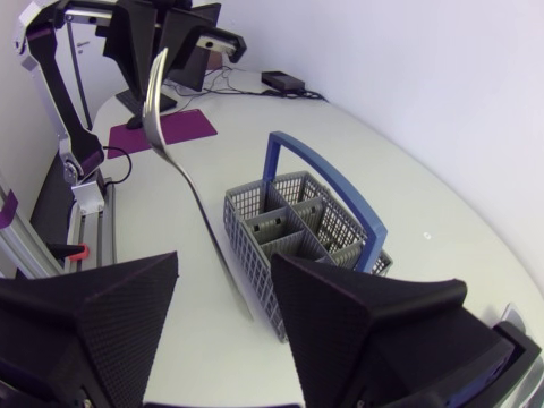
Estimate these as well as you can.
how much farther is the spot at (234,76) compared to the spot at (330,343)
A rough figure will do. Don't use digits.
Answer: One hundred twenty-eight centimetres
depth from camera for the fork seen at (198,204)
A rough figure will do. Don't use digits.
Answer: Forty-nine centimetres
Of the two, the spot at (303,86) and the spot at (82,10), which one is farther back?
Answer: The spot at (303,86)
Find the depth of the spot at (417,62). A rough figure will do. Don't use digits.
Answer: Sixty-three centimetres
